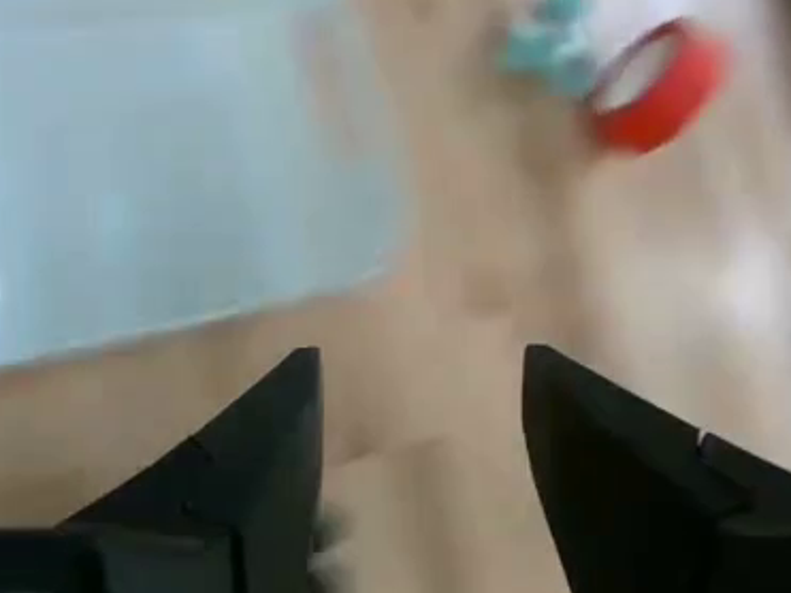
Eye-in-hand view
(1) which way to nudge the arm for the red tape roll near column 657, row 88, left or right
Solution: right
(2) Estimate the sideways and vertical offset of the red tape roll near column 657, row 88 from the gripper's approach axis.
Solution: right 12.0 centimetres, up 2.0 centimetres
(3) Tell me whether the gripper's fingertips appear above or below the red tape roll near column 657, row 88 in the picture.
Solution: below
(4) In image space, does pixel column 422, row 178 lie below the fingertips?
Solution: no
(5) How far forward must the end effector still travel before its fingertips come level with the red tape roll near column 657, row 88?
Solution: about 23.2 centimetres
